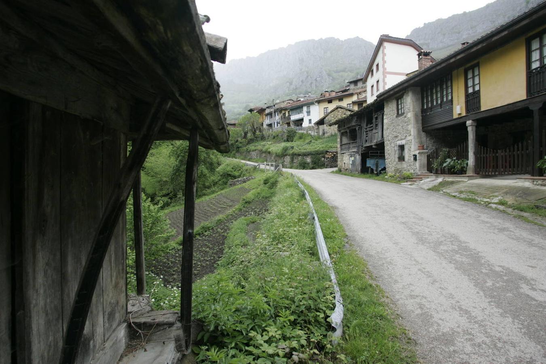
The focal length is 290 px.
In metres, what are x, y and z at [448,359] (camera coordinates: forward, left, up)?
(2.90, -1.73, -1.75)

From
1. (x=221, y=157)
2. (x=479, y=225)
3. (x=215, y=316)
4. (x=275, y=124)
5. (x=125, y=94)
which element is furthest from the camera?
(x=275, y=124)

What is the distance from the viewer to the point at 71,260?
200 cm

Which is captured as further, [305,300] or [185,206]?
[305,300]

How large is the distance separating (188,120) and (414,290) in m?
3.92

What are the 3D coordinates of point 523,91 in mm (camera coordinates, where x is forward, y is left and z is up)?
(10680, -9107, 3280)

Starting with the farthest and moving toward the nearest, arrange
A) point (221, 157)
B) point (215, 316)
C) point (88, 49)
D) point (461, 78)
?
point (221, 157), point (461, 78), point (215, 316), point (88, 49)

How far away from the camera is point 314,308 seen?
3.58 metres

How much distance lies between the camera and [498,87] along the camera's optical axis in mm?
11656

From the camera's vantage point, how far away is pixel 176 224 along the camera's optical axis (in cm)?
1645

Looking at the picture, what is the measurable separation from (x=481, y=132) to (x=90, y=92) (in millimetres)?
17686

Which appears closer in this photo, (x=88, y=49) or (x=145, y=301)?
(x=88, y=49)

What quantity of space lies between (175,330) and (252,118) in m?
57.4

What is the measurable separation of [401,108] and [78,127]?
18929 mm

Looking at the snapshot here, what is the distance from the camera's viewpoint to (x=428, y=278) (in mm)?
4645

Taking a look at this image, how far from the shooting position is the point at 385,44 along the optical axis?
2598 cm

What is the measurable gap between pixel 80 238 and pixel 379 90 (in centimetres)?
2857

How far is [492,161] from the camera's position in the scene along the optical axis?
12094 millimetres

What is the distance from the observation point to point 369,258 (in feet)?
18.4

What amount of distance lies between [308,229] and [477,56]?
11.6 metres

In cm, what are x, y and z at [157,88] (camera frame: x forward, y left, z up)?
(181, 71, 57)

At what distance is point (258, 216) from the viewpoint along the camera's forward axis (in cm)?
1385

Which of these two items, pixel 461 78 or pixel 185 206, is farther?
pixel 461 78
